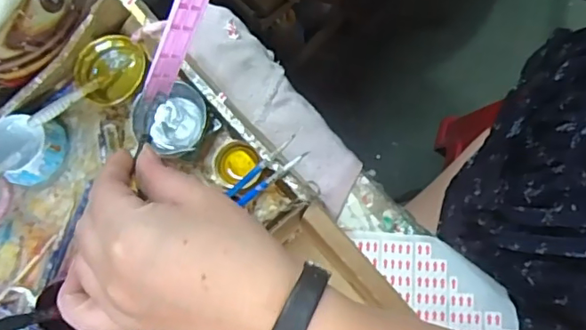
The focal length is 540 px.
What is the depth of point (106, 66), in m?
0.370
